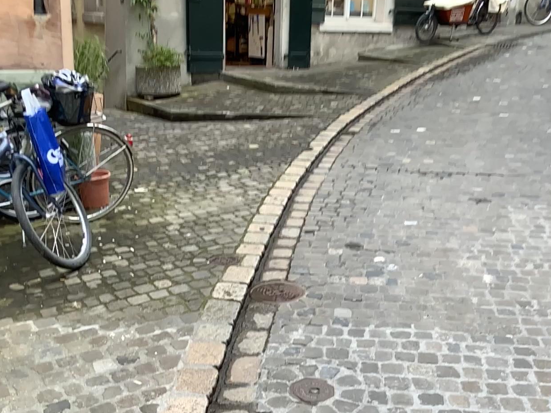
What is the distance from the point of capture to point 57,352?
309cm

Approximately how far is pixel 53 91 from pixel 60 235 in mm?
905

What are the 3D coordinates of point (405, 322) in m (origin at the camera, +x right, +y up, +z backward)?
(0.63, -0.56, -3.42)

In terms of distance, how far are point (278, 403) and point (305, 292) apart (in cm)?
108

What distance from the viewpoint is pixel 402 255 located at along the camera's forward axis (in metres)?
4.26

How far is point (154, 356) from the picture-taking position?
3034mm

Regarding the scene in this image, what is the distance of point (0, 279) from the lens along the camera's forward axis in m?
3.96

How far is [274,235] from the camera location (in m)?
4.58

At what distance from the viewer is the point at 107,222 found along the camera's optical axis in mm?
4791

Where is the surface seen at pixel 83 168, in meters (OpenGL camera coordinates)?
(-1.25, 0.25, -4.68)

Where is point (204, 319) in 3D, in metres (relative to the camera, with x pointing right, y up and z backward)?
(-0.34, -0.54, -3.38)

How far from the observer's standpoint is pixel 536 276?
3.96m

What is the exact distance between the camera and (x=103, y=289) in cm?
375

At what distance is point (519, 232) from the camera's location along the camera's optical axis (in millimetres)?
4649
